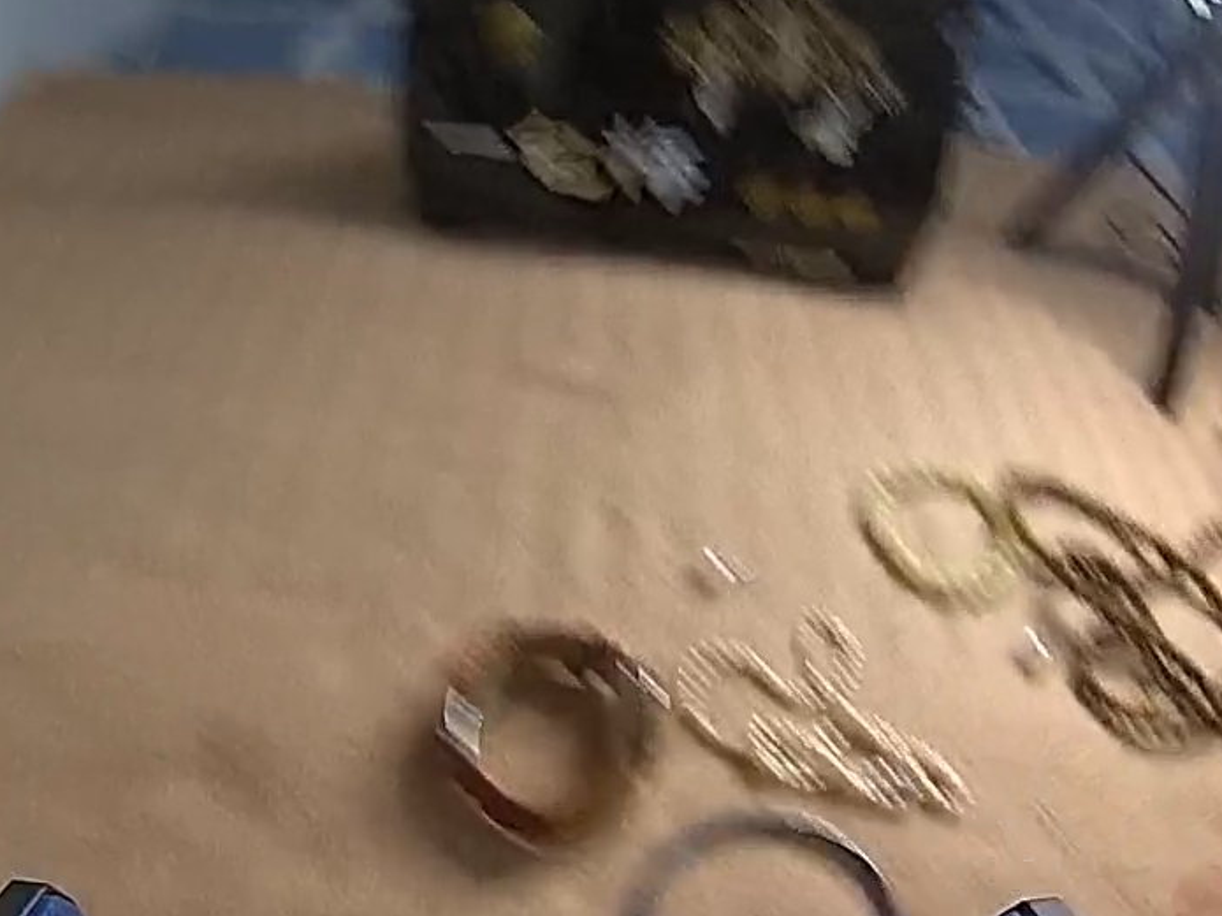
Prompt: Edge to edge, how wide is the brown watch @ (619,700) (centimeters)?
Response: 5.7 centimeters

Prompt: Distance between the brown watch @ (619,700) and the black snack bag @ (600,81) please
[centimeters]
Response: 26.9 centimeters

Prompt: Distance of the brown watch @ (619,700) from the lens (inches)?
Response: 11.3 inches

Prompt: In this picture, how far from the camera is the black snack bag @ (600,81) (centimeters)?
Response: 41.1 centimeters

